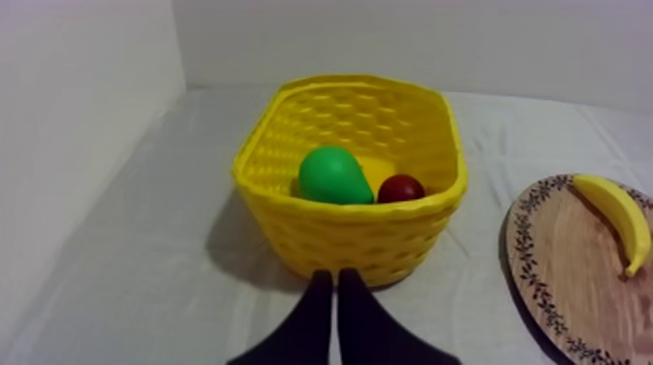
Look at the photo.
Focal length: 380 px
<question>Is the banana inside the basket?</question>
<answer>No, the banana is on the round wooden board.</answer>
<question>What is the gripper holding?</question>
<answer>Nothing visible</answer>
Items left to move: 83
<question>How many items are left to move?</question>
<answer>There are 83 items left to move.</answer>
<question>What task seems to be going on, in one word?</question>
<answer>Sorting</answer>
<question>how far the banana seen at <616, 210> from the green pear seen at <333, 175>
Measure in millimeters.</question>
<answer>320 millimeters</answer>
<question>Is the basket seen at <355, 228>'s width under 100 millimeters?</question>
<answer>No</answer>
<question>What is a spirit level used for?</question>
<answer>A spirit level is used to check whether a surface is level or upright.</answer>
